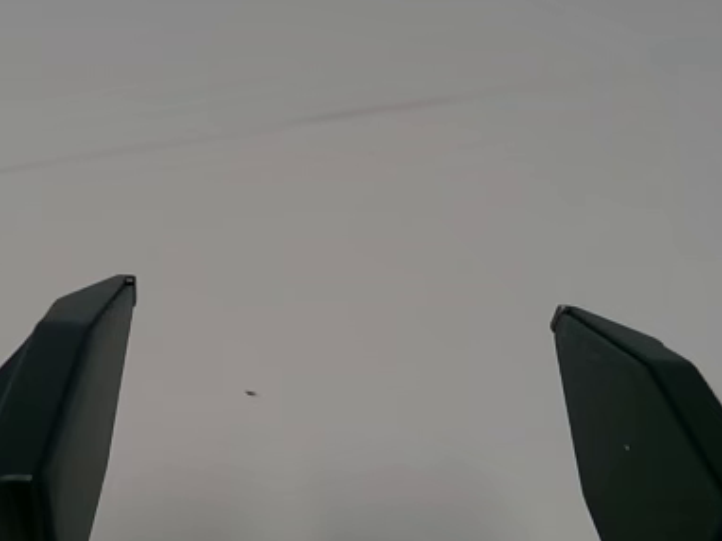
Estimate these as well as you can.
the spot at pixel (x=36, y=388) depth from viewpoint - 0.086 m
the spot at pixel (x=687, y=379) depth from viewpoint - 0.102 m
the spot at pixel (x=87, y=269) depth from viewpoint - 0.295 m
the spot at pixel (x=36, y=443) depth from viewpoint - 0.079 m
